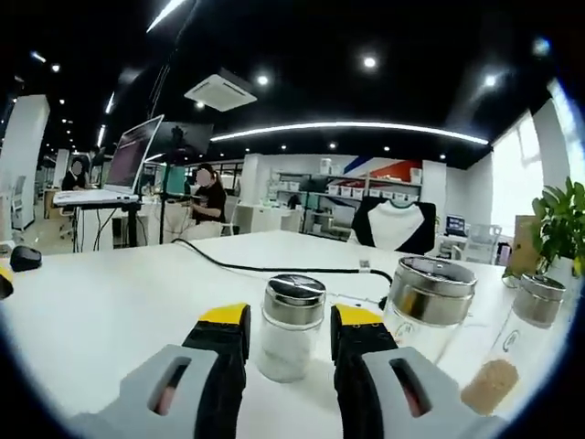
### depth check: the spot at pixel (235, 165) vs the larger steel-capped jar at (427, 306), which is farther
The spot at pixel (235, 165)

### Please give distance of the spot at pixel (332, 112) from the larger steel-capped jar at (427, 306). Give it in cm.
421.0 cm

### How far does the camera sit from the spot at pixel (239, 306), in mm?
102 mm

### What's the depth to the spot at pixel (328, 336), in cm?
19.6 cm

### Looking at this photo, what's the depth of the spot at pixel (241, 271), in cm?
37.9 cm

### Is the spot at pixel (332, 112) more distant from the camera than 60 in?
Yes

